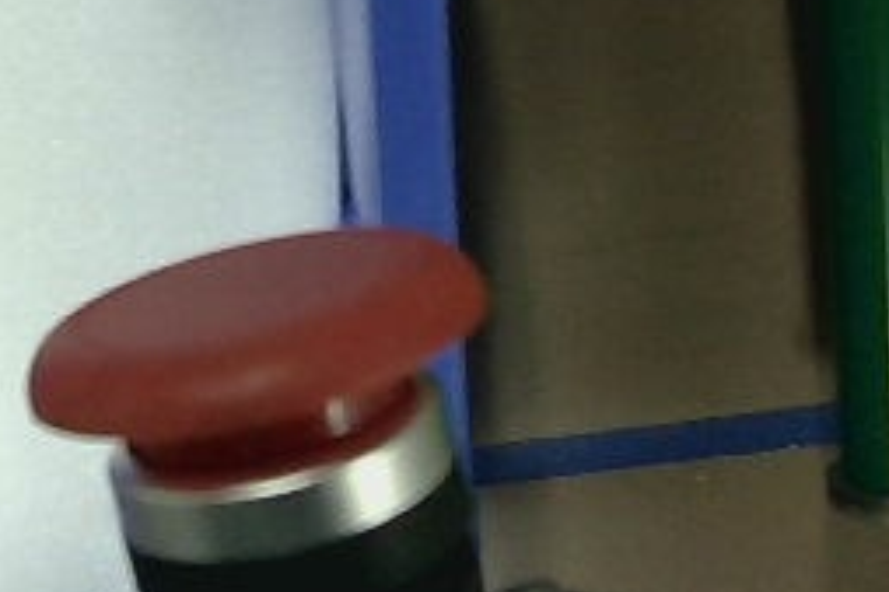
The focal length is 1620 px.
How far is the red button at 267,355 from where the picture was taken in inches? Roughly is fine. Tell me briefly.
In this image, the depth of the red button at 267,355 is roughly 5 inches.
